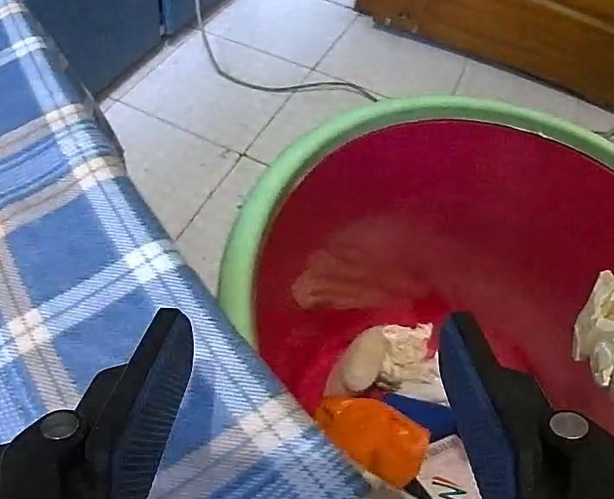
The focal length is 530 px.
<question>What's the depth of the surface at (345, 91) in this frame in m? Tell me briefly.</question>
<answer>Somewhere near 1.081 m.</answer>
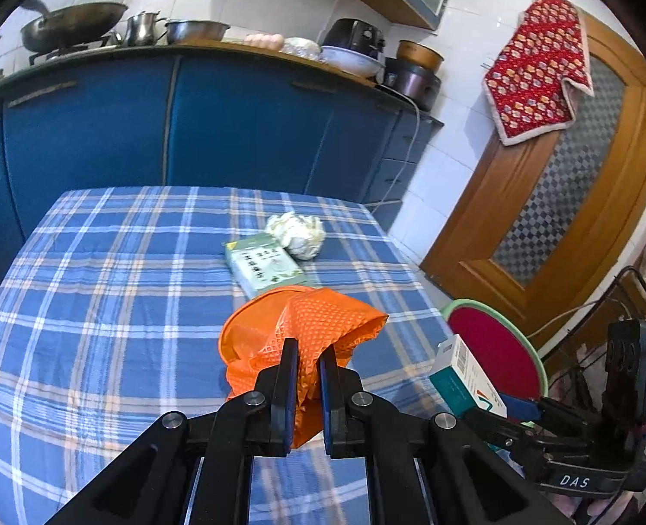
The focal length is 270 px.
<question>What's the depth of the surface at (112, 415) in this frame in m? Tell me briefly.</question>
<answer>Somewhere near 0.124 m.</answer>
